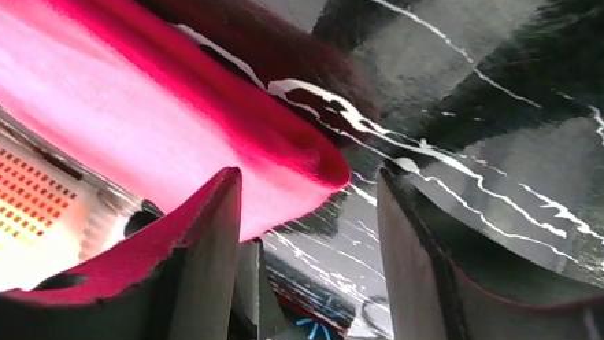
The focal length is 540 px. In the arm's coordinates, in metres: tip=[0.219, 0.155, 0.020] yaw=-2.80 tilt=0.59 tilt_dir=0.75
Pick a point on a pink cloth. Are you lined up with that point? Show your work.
Pink cloth: pixel (10, 18)
Going straight down, the gripper lands at: (308, 182)
Offset right in the image ≈ -0.094 m
Offset up in the image ≈ 0.021 m
Image right, in the arm's axes = (cos(yaw), sin(yaw)) = (cos(-2.80), sin(-2.80)) = (-0.942, -0.335)
Image up, in the arm's axes = (-sin(yaw), cos(yaw)) = (0.335, -0.942)
Move = offset right × image right + offset up × image up = -0.094 × (-0.942, -0.335) + 0.021 × (0.335, -0.942) = (0.096, 0.012) m
Target = tip + move = (0.219, 0.155) + (0.096, 0.012) = (0.315, 0.167) m
Distance to move = √(0.096² + 0.012²) = 0.097 m
Lined up (within 0.02 m)? 0.097 ≥ 0.02, so no
